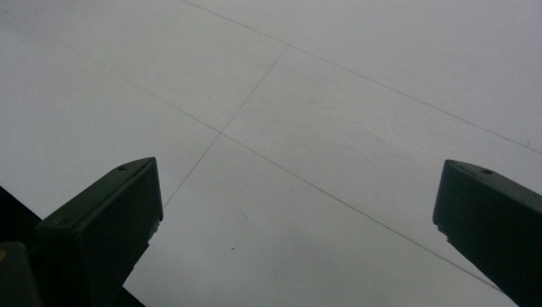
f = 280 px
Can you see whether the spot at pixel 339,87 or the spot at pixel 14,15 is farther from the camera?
I think the spot at pixel 14,15.
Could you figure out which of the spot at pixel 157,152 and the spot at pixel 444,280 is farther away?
the spot at pixel 157,152
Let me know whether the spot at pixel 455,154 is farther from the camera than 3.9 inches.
yes
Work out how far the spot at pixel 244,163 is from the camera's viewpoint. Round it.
Roughly 7 inches.
